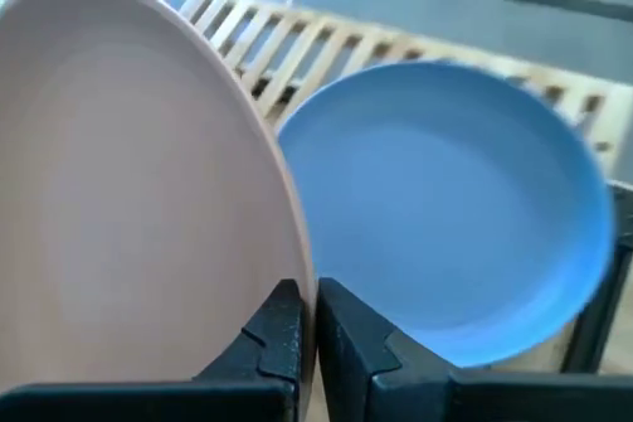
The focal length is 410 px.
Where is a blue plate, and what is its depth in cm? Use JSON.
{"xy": [453, 189], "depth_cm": 26.4}
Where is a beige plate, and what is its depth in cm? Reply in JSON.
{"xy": [126, 222], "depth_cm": 14.4}
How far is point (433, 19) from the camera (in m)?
1.621
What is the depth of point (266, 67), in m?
0.365
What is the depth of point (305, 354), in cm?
9.1
